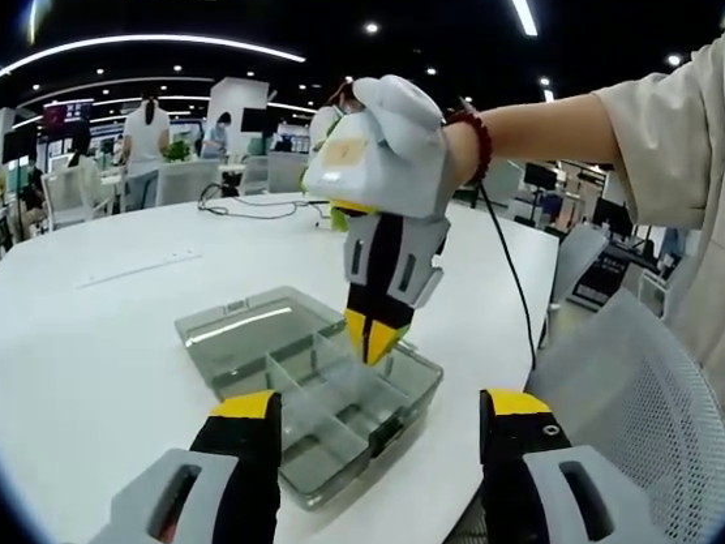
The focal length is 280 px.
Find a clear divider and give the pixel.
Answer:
(296, 376)

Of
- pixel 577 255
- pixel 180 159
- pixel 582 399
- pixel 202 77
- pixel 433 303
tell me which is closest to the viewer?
pixel 582 399

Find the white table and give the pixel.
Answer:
[99,354]

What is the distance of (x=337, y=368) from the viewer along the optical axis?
0.239m

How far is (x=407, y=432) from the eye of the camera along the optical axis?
20.6 centimetres

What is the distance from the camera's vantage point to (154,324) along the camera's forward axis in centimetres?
27.3

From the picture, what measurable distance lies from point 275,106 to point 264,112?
223.2 centimetres

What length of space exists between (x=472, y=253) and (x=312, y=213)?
535mm

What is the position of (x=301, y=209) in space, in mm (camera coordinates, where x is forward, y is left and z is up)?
(950, 218, 223)

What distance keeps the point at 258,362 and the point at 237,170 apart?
9.545 feet

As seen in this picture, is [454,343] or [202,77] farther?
[202,77]

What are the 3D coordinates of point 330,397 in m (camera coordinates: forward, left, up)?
(0.233, 0.030, -0.114)

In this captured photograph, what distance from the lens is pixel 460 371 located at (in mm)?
286

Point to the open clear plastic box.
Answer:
(347,462)

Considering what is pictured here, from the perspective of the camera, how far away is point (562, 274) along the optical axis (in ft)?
3.488

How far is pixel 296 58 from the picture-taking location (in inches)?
138.96

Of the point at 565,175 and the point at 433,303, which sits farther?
the point at 565,175

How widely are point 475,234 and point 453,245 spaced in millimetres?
286

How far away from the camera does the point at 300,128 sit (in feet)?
17.309

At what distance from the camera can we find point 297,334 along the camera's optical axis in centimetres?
27.3
